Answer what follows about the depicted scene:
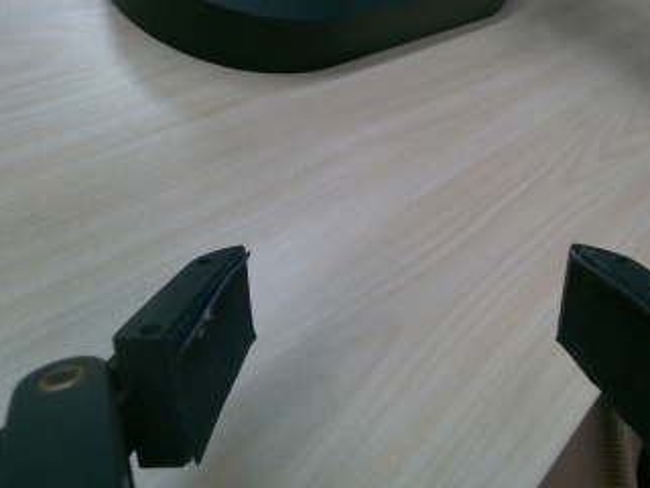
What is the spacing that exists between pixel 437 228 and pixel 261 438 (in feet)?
0.36

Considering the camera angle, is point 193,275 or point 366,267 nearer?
point 193,275

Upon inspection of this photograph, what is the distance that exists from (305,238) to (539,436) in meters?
0.11

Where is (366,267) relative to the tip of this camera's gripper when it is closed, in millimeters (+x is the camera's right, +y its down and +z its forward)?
(-3, 2, 59)

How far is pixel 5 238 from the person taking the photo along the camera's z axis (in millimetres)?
148

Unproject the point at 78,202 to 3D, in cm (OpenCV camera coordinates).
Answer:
(-8.5, -1.4, 16.0)

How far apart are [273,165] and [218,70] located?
60 millimetres

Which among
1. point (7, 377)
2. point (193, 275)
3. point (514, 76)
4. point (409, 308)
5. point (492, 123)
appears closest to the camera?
point (193, 275)

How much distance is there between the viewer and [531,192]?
21.5cm

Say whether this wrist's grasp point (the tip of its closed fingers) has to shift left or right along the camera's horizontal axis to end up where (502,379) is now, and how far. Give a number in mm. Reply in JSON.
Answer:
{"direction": "right", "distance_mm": 47}

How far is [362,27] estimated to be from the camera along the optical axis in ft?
0.72

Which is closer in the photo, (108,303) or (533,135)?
(108,303)

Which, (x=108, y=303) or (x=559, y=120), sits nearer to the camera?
(x=108, y=303)

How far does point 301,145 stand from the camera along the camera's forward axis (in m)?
0.20

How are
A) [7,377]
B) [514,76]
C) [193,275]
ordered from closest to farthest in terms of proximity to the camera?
[193,275], [7,377], [514,76]

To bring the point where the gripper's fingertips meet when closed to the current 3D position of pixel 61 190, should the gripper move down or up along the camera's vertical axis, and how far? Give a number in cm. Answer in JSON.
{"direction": "up", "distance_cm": 2.6}

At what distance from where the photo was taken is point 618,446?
18.6cm

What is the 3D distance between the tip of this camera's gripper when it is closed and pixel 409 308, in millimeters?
58

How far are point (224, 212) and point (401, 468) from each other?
108 mm

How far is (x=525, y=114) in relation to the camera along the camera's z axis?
24.9cm

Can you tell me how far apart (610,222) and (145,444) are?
0.23 metres

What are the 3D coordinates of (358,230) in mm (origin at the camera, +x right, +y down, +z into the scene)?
(14, -5, 180)

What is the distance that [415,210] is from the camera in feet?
0.63

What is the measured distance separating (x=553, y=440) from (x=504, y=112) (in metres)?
0.17

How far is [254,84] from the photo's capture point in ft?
0.69

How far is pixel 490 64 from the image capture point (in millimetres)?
269

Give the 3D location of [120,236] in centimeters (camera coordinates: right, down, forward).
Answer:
(-6.9, -0.2, 15.7)
